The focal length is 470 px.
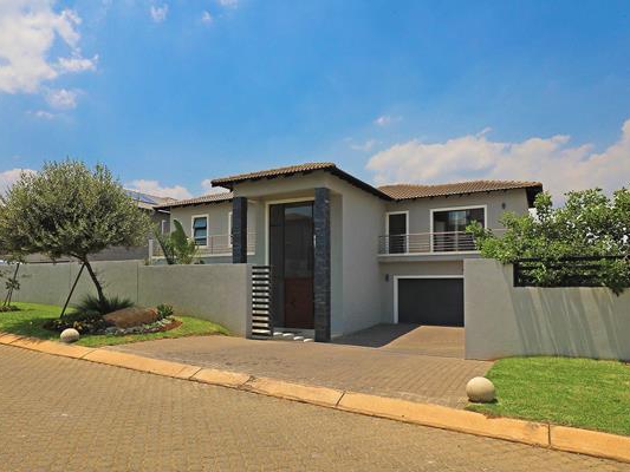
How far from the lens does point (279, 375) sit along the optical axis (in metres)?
8.34

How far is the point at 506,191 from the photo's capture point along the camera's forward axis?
19.8 metres

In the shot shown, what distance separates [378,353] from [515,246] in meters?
4.05

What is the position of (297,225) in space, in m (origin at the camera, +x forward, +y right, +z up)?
(17.90, -0.68, 0.38)

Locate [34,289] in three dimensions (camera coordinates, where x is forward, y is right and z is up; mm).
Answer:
(20238, -12133, -2330)

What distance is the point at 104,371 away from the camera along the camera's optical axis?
8.97 meters

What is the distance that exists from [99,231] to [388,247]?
12.8 metres

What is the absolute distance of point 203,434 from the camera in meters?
5.33

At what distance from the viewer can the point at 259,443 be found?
16.8 feet

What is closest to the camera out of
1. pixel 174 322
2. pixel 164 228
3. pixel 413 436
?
pixel 413 436

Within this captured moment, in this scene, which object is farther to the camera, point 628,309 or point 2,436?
point 628,309

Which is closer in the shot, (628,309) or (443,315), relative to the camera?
(628,309)

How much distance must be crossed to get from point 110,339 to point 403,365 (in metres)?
7.06

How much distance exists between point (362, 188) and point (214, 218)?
333 inches

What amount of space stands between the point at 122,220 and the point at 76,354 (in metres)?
4.27

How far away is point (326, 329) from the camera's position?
15552 millimetres

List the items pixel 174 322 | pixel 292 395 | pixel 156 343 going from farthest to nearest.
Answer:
pixel 174 322 > pixel 156 343 > pixel 292 395

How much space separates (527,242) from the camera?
10.5m

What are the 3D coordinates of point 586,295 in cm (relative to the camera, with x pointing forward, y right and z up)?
(953, 547, -120)

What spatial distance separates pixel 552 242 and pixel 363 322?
32.3ft

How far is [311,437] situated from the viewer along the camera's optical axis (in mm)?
5410

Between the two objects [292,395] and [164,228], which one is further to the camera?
[164,228]

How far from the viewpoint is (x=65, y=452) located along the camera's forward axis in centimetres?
468
